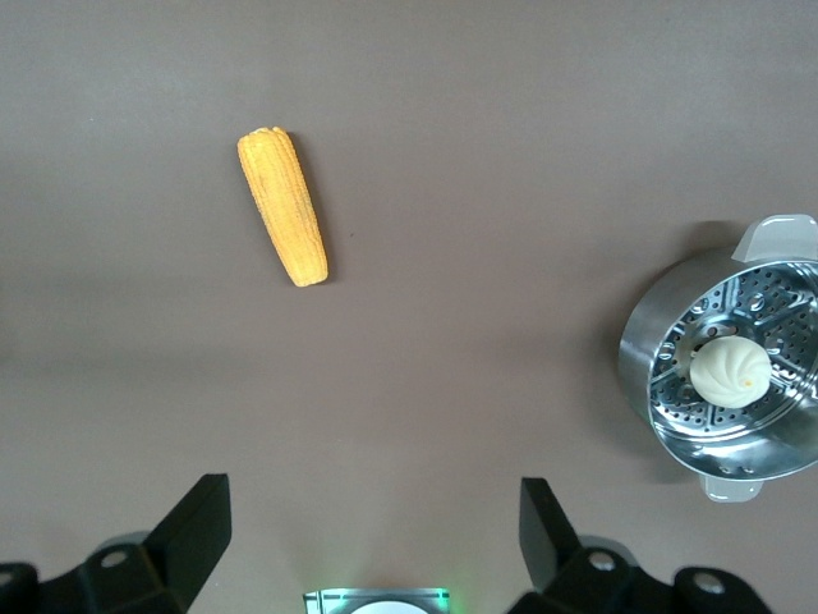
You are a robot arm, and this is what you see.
**Question:** Planning a pinch grasp on the corn at (269,159): how wide is it in centimetres? Digits only.
**Answer:** 4.7

**Question:** How long is the corn at (269,159) from one end to the other in centimetres? Digits only.
**Answer:** 15.2

**Question:** Estimate the camera's range to the perforated steel steamer bowl at (754,293). Measure in centimetres. Digits only.
**Answer:** 52.8

**Question:** Estimate the real-world distance between the perforated steel steamer bowl at (754,293) and the corn at (269,159). Measure in centimetres. Digits only.
**Answer:** 52.0

